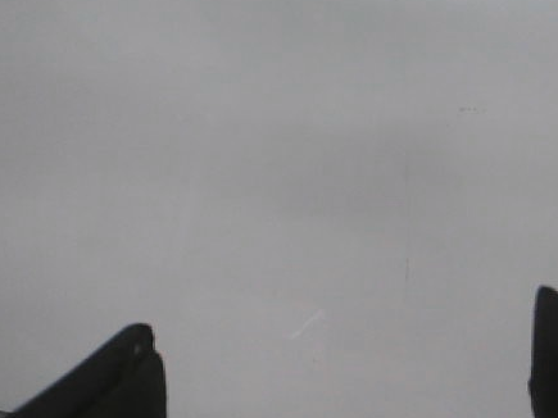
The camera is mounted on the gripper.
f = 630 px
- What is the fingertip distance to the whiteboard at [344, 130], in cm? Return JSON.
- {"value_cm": 23.6}
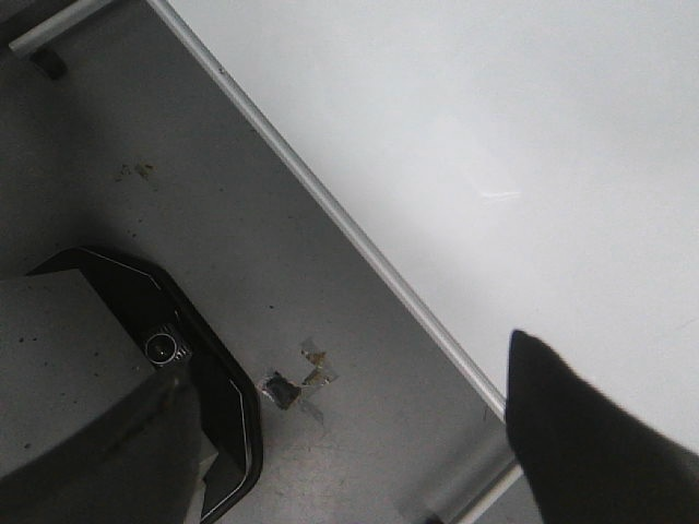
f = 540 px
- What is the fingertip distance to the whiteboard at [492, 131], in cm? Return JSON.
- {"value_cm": 24.6}
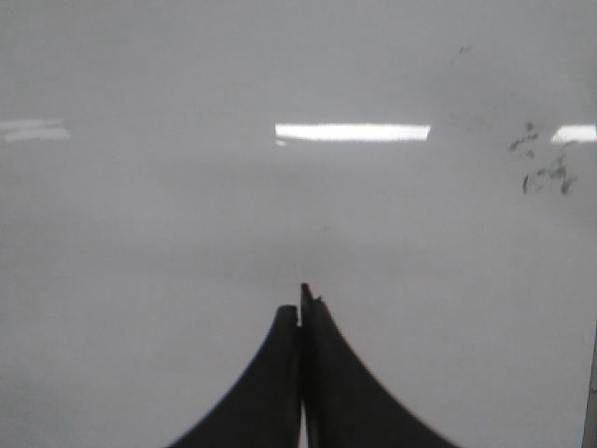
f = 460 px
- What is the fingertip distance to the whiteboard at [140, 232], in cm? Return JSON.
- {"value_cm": 29.6}
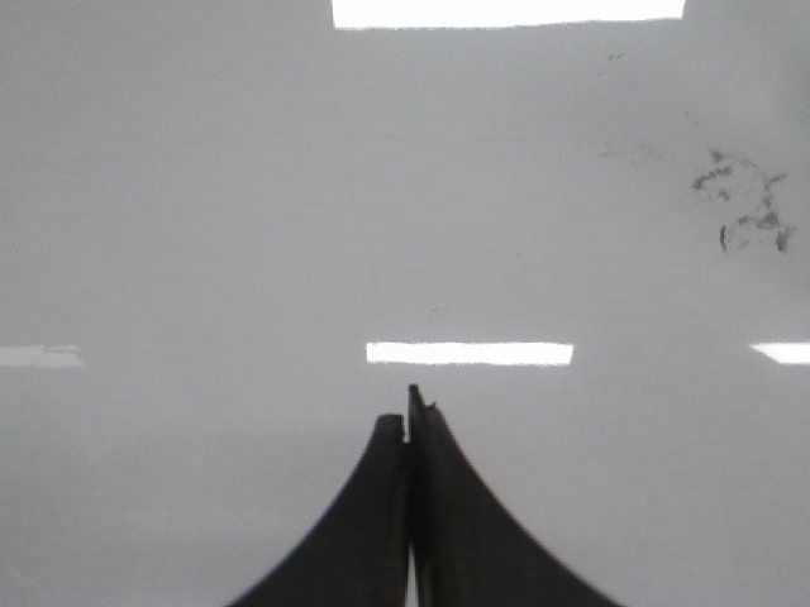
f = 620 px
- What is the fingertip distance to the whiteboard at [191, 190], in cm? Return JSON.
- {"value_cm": 28.0}
